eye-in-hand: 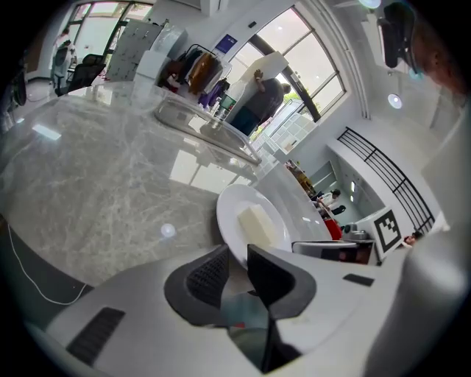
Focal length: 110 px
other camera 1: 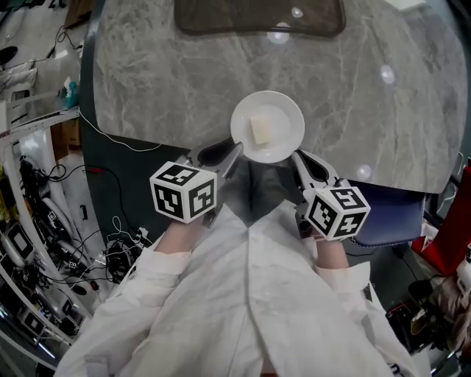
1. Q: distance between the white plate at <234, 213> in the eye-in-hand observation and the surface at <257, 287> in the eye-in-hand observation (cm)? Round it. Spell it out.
nine centimetres
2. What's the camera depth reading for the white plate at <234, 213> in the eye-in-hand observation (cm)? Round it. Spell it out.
fourteen centimetres
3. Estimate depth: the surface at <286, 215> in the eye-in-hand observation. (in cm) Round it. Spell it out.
twenty-seven centimetres
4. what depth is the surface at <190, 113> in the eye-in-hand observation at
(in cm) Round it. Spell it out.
thirty-one centimetres
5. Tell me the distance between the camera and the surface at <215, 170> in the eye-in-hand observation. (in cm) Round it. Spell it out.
twenty centimetres
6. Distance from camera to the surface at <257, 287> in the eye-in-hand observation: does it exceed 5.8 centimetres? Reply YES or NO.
YES
